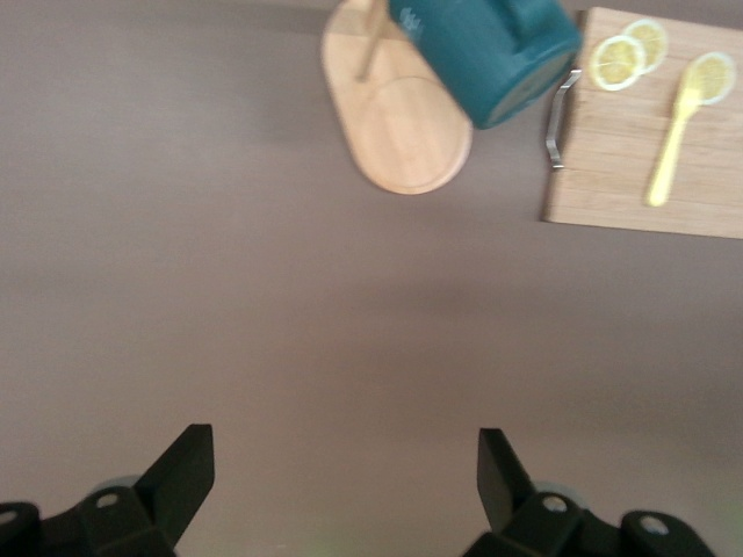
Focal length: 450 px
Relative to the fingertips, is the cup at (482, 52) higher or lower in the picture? higher
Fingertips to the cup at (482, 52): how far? 22.3 centimetres
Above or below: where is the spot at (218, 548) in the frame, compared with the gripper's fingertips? below
